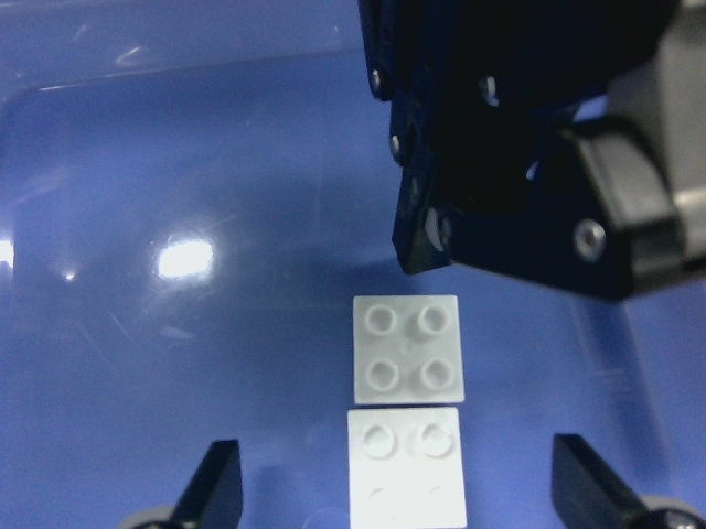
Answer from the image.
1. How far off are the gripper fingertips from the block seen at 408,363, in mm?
About 29 mm.
